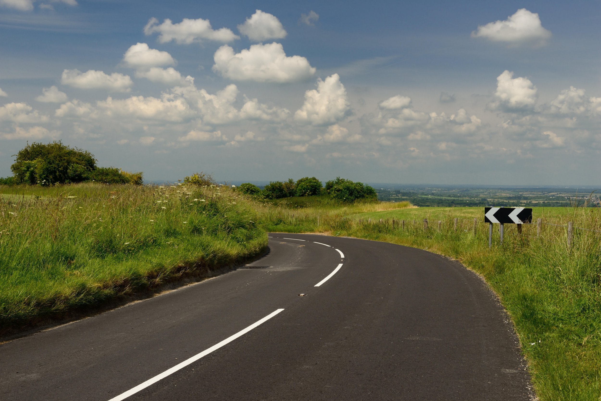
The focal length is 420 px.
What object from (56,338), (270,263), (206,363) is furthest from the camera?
(270,263)

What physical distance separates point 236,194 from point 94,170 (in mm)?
30083

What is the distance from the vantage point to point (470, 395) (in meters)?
4.55

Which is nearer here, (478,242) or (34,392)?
(34,392)

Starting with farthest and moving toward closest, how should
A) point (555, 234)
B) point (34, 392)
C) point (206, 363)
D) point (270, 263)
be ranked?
point (270, 263) → point (555, 234) → point (206, 363) → point (34, 392)

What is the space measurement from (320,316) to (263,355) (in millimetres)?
2276

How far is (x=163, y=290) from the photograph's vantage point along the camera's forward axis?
10.2 meters

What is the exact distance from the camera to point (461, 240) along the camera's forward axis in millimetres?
19953

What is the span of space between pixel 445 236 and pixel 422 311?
15.7 meters

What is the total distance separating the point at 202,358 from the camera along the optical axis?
556 cm

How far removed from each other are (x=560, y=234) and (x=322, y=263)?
7.87 meters

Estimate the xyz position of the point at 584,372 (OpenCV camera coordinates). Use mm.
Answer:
(3309, 2002, 4930)

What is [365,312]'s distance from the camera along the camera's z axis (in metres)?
8.16

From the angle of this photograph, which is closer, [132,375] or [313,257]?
[132,375]

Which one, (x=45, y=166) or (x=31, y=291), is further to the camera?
(x=45, y=166)

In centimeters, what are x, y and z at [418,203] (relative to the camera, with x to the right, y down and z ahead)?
(1959, 58, 7031)

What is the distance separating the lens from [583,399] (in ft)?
13.7

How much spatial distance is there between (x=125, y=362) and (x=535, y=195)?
3423 centimetres

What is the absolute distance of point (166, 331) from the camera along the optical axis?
267 inches

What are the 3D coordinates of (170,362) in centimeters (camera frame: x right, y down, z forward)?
(-166, 208, 540)

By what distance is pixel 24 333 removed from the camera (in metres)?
6.57

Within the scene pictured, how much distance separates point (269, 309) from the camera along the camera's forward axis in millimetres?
8242

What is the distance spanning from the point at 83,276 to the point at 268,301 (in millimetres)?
3725
